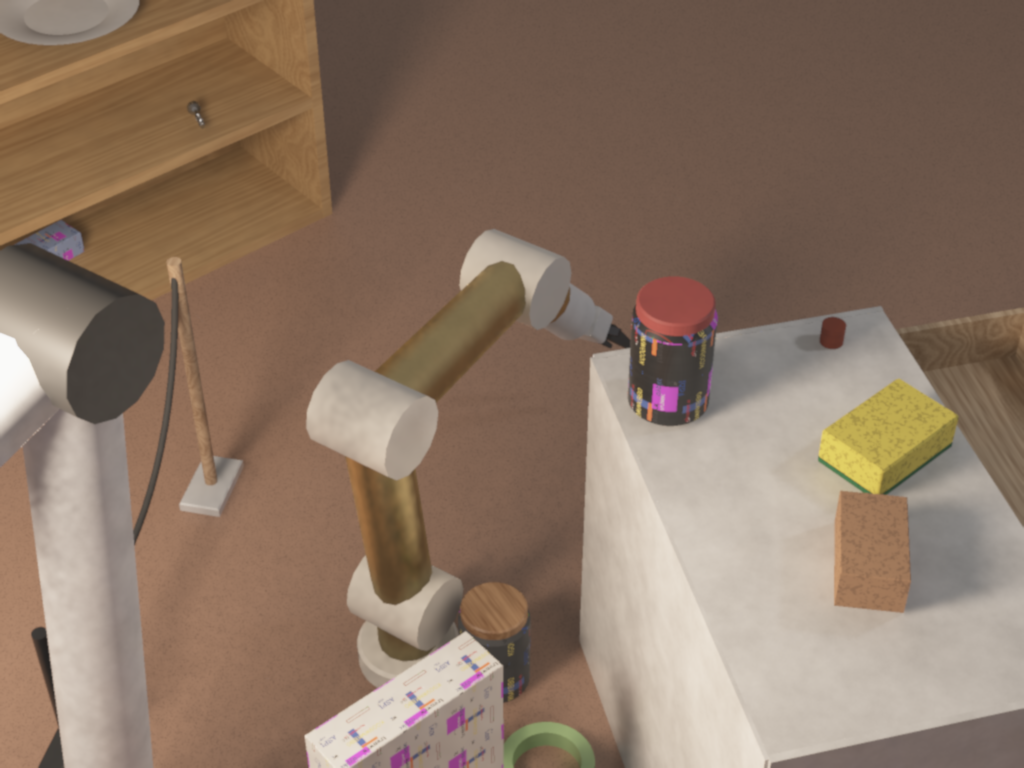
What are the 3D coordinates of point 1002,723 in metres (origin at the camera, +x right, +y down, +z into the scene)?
(0.405, 0.280, 1.407)

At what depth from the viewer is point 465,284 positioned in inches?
78.25

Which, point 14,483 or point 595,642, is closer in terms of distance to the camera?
point 595,642

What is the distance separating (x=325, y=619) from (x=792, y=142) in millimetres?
1223

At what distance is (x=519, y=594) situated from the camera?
6.262ft

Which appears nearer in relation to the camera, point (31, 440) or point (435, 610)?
point (31, 440)

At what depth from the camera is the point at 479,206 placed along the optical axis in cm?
266.9

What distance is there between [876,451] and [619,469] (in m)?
0.26

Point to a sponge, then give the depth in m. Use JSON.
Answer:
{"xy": [887, 438], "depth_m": 1.578}

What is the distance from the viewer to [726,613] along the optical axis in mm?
1475

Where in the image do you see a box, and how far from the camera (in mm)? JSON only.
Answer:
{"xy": [871, 552], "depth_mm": 1470}

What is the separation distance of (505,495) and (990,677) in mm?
885

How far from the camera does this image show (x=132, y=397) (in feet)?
4.45

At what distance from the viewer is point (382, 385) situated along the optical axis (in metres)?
1.68

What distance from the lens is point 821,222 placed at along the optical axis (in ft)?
8.65

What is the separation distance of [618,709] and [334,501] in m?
0.52

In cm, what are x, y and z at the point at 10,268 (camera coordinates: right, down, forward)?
(-38.9, -8.9, 132.0)

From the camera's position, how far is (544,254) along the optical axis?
6.443ft

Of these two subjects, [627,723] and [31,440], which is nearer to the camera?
[31,440]
